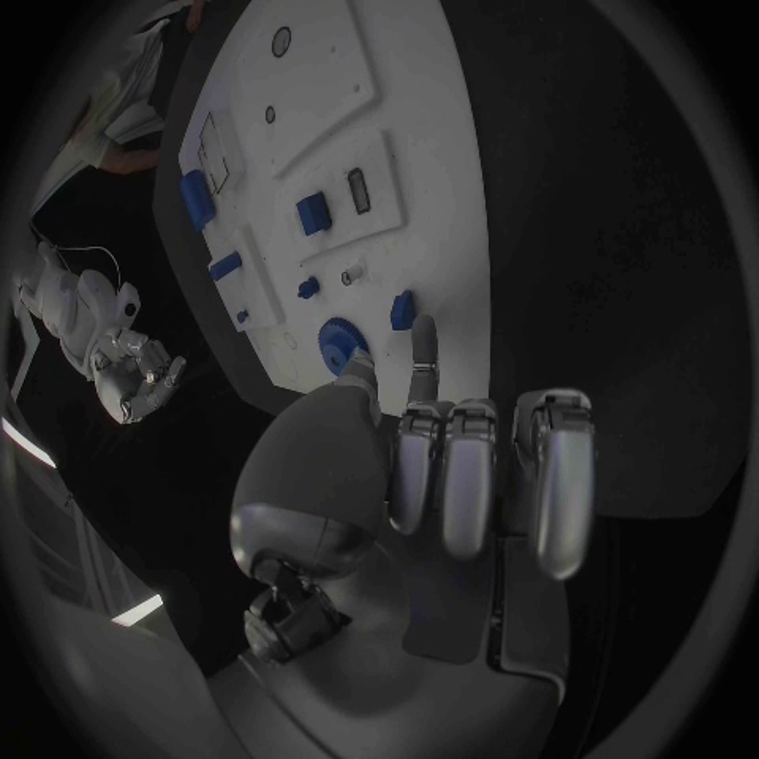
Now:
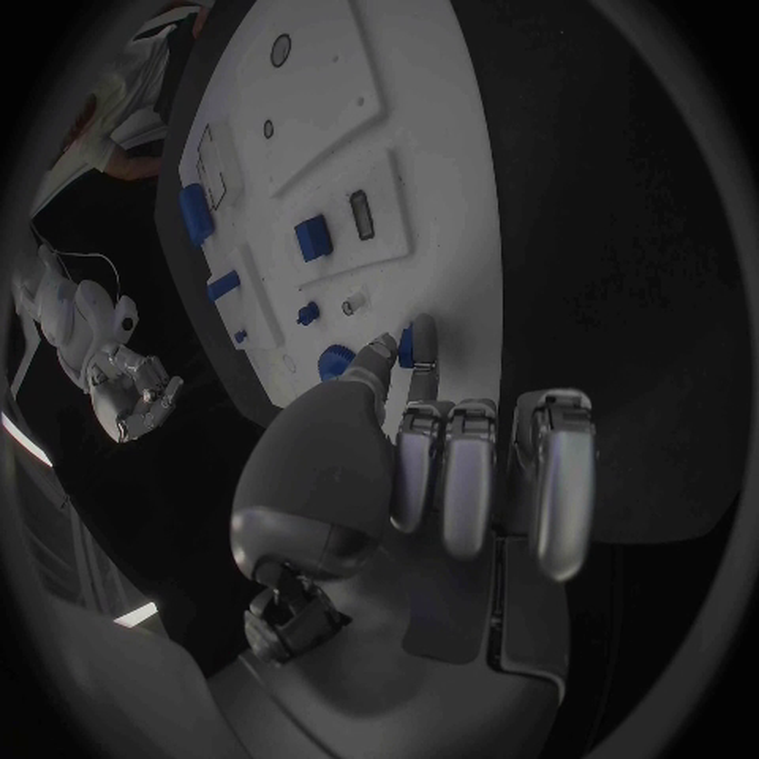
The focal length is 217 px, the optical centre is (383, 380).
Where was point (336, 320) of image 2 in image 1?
[335, 292]
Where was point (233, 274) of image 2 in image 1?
[234, 255]
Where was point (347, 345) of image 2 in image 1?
[345, 317]
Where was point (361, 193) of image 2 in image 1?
[358, 171]
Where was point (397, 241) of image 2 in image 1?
[392, 213]
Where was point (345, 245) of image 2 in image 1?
[343, 220]
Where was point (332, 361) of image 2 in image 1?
[332, 333]
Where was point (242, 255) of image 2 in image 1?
[244, 236]
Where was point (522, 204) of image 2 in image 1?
[506, 176]
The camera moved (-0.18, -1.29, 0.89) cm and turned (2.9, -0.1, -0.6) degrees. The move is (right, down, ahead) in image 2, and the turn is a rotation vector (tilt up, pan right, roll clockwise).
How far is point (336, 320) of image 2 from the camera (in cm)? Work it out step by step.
Same point in image 1: (335, 292)
Lens distortion: too large to triangulate
Depth ≈ 18.4 cm
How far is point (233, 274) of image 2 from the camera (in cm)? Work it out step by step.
Same point in image 1: (234, 255)
Lens distortion: too large to triangulate
Depth ≈ 19.9 cm
